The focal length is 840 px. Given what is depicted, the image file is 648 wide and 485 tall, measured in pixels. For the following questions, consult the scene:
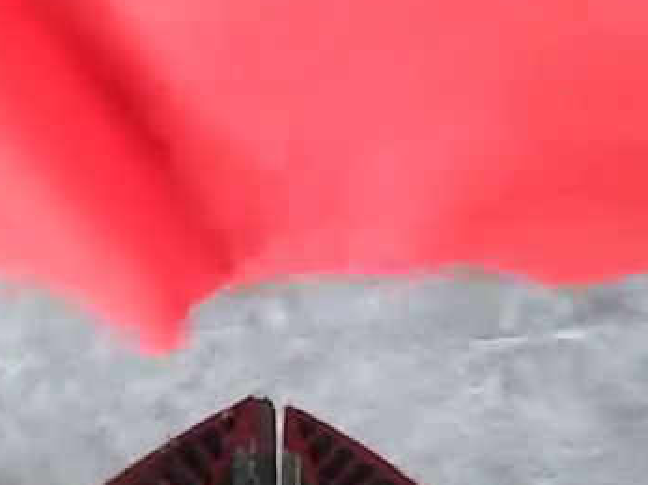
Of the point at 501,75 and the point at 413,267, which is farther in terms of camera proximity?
the point at 413,267

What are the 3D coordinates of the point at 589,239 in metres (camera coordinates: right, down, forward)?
(0.053, -0.001, 0.167)

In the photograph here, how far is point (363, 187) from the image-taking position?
0.550 feet

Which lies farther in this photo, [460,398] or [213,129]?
[460,398]

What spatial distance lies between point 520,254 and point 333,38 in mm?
58

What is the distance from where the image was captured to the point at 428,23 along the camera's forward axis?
149mm

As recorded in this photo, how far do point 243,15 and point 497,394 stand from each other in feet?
0.338

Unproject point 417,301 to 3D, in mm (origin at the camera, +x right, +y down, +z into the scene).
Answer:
(20, 13, 182)

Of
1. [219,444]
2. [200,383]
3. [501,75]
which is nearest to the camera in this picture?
[219,444]

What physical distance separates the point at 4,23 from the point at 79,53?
1.3 centimetres

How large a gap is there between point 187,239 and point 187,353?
3.4 cm

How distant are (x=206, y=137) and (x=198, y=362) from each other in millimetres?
61

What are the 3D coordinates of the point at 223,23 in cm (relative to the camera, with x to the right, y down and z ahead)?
(-1.8, -3.9, 15.3)

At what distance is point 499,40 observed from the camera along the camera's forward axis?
149mm

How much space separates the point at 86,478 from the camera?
230mm

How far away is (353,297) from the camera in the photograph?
0.603 feet

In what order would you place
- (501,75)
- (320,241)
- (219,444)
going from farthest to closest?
1. (320,241)
2. (501,75)
3. (219,444)

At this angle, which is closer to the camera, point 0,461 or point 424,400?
point 424,400

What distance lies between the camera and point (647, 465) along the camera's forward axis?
0.665 ft

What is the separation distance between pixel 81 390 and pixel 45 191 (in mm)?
64

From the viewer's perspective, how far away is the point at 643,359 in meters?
0.185

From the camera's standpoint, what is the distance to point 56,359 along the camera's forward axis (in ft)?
0.674

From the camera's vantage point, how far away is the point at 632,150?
0.154 metres
